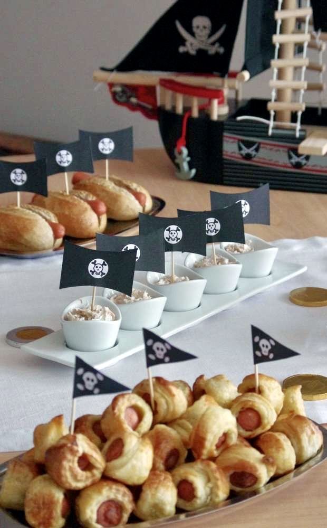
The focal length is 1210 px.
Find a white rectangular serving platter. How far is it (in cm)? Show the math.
Location: (166, 326)
Endpoints: (23, 351), (306, 269)
Span in pixels = sqrt((306 - 23)**2 + (351 - 269)**2) = 295 px
True span ~ 28.1 cm
Depth = focal length * true span / span in pixels = 1210 * 28.1 / 295 = 115.3 cm
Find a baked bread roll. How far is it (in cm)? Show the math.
Location: (116, 195)
Endpoints: (73, 176), (151, 209)
Span in pixels = sqrt((151 - 73)**2 + (209 - 176)**2) = 85 px
True span ~ 10.9 cm
Depth = focal length * true span / span in pixels = 1210 * 10.9 / 85 = 155.2 cm
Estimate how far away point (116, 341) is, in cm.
112.7
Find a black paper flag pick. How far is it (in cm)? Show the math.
Location: (97, 268)
Endpoints: (62, 264), (133, 272)
Span in pixels = sqrt((133 - 62)**2 + (272 - 264)**2) = 71 px
True span ~ 6.6 cm
Depth = focal length * true span / span in pixels = 1210 * 6.6 / 71 = 112.5 cm
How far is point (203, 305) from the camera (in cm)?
121.0
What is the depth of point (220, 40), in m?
1.717
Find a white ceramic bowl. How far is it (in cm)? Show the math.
Location: (140, 309)
Endpoints: (103, 295), (162, 310)
Span in pixels = sqrt((162 - 103)**2 + (310 - 295)**2) = 61 px
True span ~ 5.7 cm
Depth = focal length * true span / span in pixels = 1210 * 5.7 / 61 = 113.1 cm
